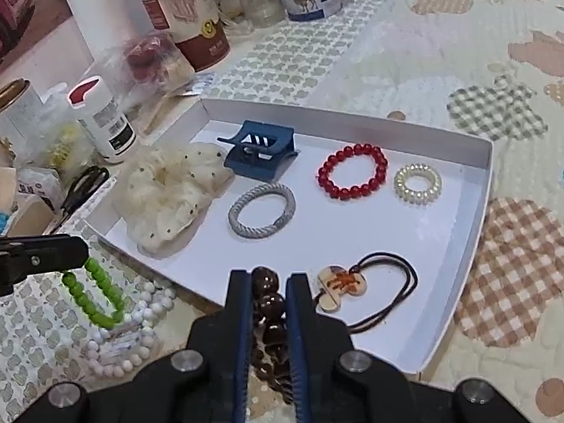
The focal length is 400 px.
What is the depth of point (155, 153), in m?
0.401
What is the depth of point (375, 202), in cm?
32.5
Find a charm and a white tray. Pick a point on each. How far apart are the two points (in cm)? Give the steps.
Charm: at (335, 280), depth ~ 27.8 cm
White tray: at (436, 236), depth ~ 28.3 cm
Offset in the image plane ~ 8.6 cm
Depth offset = 28.3 - 27.8 = 0.5 cm
Total distance = sqrt(offset in the image plane**2 + depth offset**2) = sqrt(8.6**2 + 0.5**2) = 8.6 cm
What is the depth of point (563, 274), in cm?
22.3
